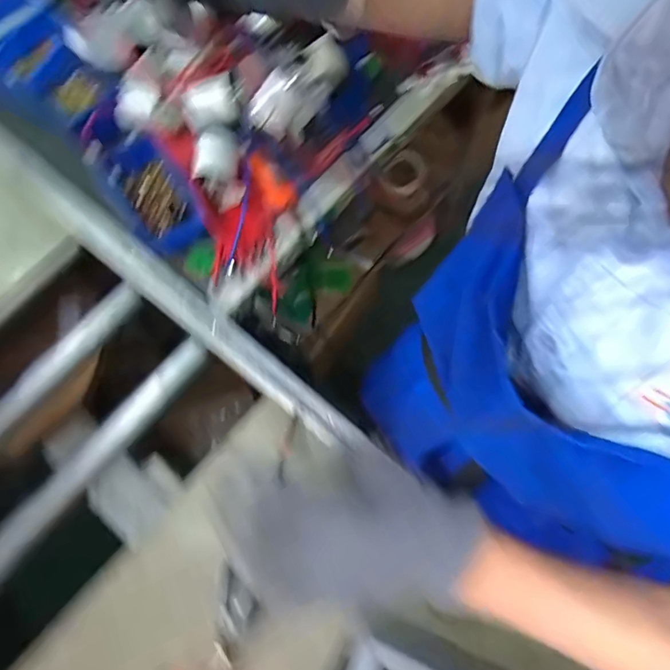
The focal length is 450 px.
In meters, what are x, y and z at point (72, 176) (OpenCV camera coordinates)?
(-0.447, -0.269, 0.774)

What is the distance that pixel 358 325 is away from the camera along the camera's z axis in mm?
1448

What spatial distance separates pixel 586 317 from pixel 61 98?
922mm

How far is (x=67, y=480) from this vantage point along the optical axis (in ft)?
2.029

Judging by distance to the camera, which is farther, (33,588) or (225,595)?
(33,588)

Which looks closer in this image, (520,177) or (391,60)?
(520,177)

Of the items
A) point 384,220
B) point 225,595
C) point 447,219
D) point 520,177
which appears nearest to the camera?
point 520,177

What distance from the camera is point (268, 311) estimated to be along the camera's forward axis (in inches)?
34.85

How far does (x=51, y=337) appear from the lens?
871 mm

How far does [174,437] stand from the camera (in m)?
1.157

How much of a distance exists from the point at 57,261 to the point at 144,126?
26.5 centimetres

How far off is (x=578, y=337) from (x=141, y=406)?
59.9 centimetres

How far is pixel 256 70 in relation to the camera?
0.687 meters

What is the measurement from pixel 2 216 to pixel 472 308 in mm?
873

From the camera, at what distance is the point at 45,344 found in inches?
34.26

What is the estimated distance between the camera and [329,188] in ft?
2.372

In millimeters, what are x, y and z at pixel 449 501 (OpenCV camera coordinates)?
(67, 98, 267)

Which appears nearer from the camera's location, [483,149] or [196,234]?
[196,234]

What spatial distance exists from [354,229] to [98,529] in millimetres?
802

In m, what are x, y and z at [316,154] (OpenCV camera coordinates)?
(-0.030, -0.291, 0.733)

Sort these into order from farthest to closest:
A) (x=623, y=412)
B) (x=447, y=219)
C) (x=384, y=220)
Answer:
1. (x=447, y=219)
2. (x=384, y=220)
3. (x=623, y=412)

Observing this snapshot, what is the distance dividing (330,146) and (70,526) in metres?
0.727

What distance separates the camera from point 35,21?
858 millimetres
